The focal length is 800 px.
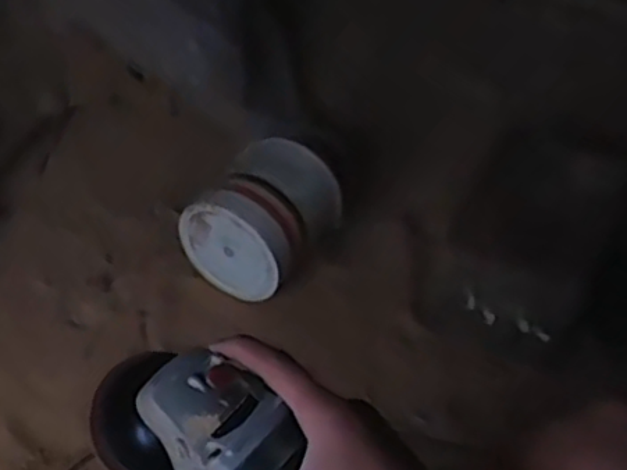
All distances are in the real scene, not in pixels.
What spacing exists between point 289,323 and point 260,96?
1.701 ft

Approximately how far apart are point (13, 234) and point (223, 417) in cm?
92.8

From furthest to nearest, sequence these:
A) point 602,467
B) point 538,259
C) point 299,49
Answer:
point 299,49
point 538,259
point 602,467

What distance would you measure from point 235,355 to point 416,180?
118.3 centimetres

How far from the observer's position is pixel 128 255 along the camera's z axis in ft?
4.01

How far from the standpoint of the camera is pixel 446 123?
147.8 centimetres

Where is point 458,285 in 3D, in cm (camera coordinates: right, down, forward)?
(19.6, 7.1, 113.7)

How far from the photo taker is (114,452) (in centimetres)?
49.0

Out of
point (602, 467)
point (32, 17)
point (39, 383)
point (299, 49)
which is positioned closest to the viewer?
point (602, 467)

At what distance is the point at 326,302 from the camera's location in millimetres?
1162

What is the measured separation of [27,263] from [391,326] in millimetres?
583

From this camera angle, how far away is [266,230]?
3.676 feet

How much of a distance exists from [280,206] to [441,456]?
402 mm

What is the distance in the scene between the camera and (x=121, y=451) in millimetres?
491

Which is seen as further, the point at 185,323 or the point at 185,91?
the point at 185,91

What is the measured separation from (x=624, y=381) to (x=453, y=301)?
0.26 meters

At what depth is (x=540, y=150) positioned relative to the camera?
1.42 m

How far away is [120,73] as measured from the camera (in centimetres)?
143.9

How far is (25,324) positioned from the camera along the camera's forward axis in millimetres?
1124

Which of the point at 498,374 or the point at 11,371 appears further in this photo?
the point at 498,374

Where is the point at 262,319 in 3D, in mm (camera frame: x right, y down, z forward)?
(-74, 120, 1133)

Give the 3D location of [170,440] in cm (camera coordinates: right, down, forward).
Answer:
(-8.2, 11.7, 44.4)

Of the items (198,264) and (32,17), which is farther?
(32,17)
